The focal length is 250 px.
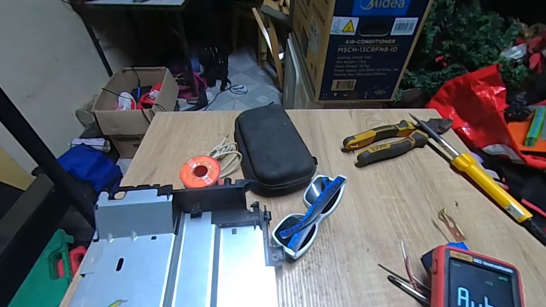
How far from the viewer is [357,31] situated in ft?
2.284

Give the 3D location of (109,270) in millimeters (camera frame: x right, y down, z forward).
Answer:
(-157, 112, 243)

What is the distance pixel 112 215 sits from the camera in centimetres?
26.3

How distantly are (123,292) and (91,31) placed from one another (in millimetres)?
1710

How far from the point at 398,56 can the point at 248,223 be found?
0.709m

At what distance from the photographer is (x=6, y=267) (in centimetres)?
62.8

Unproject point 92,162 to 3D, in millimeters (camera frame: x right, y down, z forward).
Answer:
(-818, 41, 1148)

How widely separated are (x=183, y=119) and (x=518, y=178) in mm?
953

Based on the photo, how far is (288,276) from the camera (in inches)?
11.83

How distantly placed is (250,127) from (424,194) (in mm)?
294

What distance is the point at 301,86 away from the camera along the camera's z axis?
1.050 metres

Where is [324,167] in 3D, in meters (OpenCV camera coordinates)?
(0.086, 0.023, 0.424)

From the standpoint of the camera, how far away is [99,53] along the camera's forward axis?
1.532 meters

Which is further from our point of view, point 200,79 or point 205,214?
point 200,79

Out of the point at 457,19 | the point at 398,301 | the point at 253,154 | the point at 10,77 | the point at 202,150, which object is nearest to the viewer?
the point at 398,301

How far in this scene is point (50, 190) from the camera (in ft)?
2.399

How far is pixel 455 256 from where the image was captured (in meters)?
0.264

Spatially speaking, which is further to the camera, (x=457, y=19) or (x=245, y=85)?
(x=245, y=85)

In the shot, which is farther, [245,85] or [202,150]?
[245,85]

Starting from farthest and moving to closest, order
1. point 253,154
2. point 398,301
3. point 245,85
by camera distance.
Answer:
point 245,85
point 253,154
point 398,301

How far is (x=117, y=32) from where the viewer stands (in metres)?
1.565

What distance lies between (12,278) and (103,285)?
0.684 m

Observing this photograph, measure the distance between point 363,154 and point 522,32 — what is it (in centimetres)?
99.1
